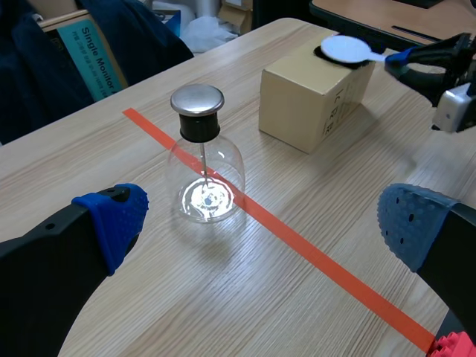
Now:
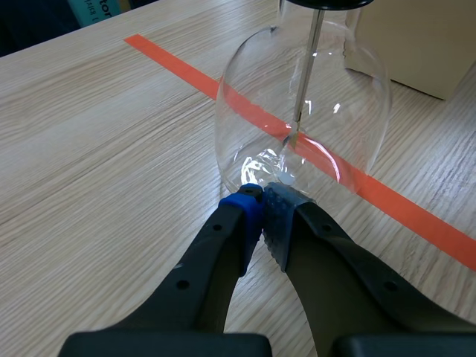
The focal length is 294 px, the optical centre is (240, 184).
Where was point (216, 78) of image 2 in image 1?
[177, 140]
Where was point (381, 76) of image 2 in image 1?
[275, 138]
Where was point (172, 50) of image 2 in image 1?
[152, 120]
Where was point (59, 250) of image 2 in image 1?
hidden
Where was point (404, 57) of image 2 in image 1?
[285, 129]
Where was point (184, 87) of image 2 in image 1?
[158, 146]
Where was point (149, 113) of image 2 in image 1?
[136, 164]
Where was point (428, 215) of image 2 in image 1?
[277, 219]
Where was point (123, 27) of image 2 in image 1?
[121, 102]
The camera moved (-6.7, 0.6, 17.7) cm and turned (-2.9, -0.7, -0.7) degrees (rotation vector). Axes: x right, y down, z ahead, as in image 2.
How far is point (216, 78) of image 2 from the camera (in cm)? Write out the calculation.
In image 1: (177, 140)
Lens distortion: small
With the camera's turn undone = (177, 140) rotated by (2.9, 0.7, 0.7) degrees = (181, 124)
Disparity in y = 124 - 78 = 46 px
Pixels from centre = 124 - 184 = -60 px
Depth = (focal length * move down - pixels from centre * move ahead) / disparity = (294 * 0.6 - (-60) * 17.7) / 46 = (176.4 - (-1062)) / 46 = 1238.4 / 46 = 26.9 cm
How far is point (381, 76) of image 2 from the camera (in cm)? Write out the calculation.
In image 1: (275, 138)
Lens distortion: small
With the camera's turn undone = (275, 138) rotated by (2.9, 0.7, 0.7) degrees = (280, 123)
Disparity in x = 280 - 381 = -101 px
Pixels from centre = 280 - 240 = 40 px
Depth = (focal length * move right - pixels from centre * move ahead) / disparity = (294 * (-6.7) - 40 * 17.7) / (-101) = (-1969.8 - 708) / (-101) = -2677.8 / (-101) = 26.5 cm
